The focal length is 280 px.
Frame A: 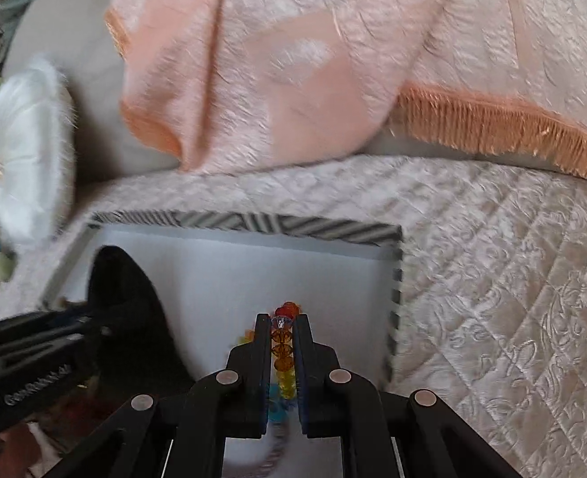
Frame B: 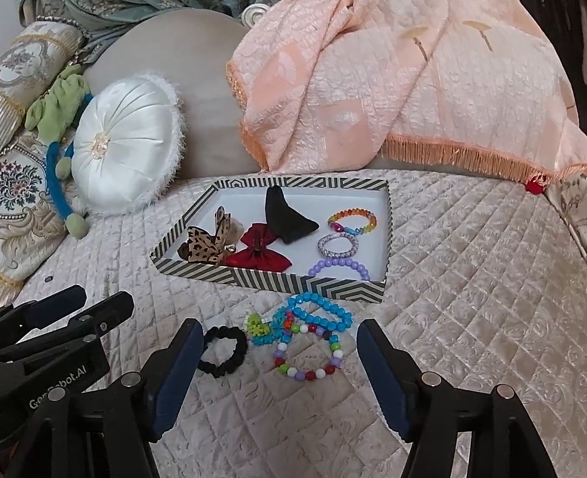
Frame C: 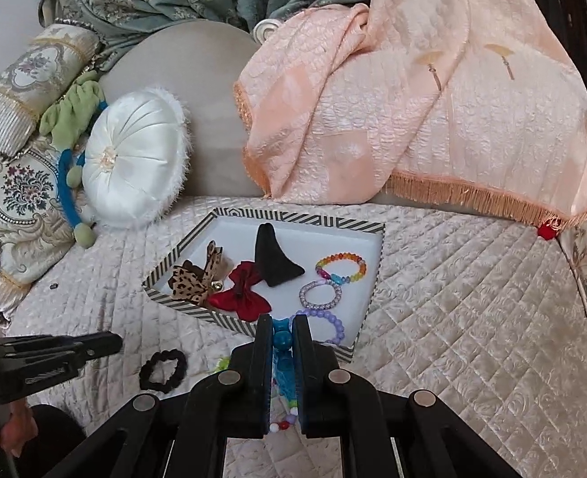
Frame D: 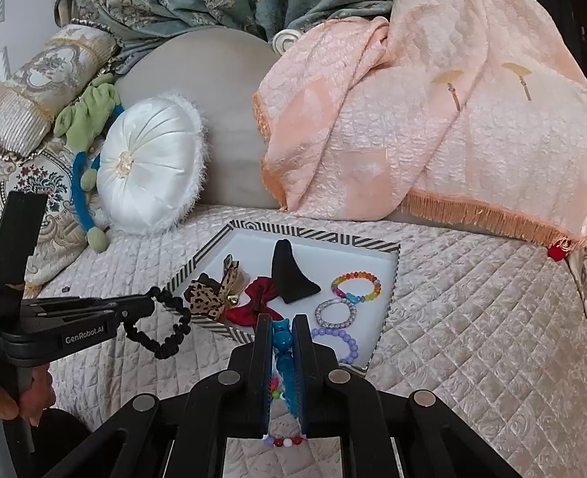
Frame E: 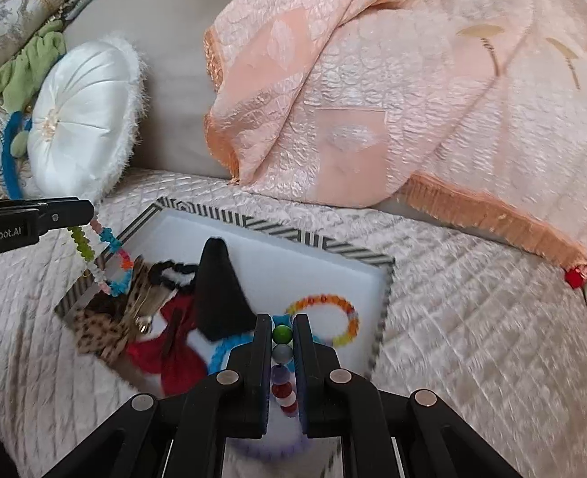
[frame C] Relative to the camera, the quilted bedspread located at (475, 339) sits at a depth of 271mm.
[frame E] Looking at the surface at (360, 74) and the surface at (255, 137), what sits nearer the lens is the surface at (360, 74).
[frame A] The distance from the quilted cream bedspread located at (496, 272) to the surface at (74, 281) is 405mm.
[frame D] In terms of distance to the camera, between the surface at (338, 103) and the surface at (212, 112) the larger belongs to the surface at (212, 112).
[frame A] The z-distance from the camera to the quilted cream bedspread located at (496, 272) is 154mm.
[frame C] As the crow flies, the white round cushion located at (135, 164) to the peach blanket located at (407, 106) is 582mm.
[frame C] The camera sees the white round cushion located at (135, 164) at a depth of 550mm.
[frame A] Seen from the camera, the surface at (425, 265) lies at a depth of 175mm.
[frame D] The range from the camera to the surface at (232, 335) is 335mm.
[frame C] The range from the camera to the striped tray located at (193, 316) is 365mm.
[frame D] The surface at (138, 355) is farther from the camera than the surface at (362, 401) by 275mm.
